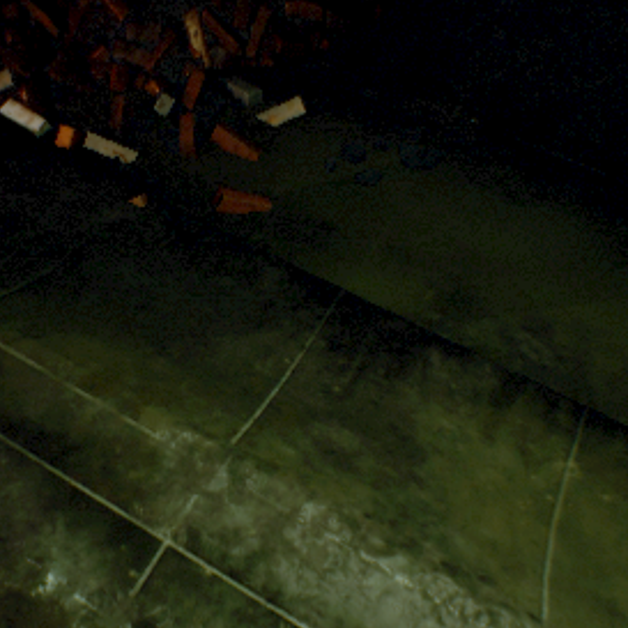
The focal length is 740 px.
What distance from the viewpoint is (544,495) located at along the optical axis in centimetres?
329

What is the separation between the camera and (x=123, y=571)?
2476mm

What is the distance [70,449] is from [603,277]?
10.1ft

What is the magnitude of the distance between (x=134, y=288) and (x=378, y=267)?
1.36m

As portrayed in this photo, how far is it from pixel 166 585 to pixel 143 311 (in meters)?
1.38

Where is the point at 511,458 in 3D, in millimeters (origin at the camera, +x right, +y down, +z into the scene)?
(834, 634, 3388)

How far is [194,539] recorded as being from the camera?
2591 mm

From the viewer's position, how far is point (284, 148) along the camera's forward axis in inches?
180

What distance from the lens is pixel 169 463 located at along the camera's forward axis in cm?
274

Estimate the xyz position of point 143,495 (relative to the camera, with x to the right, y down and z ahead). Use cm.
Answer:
(-64, 67, 265)

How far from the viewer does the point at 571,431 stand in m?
3.56

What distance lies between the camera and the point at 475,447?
3.38m

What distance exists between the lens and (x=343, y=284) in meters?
4.02

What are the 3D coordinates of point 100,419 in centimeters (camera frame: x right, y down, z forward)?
(-85, 41, 279)

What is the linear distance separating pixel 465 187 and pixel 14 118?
277cm

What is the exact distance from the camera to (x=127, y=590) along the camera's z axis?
2.44 metres

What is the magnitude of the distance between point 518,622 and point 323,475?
32.7 inches

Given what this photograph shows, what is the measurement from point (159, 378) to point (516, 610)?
1.59 m
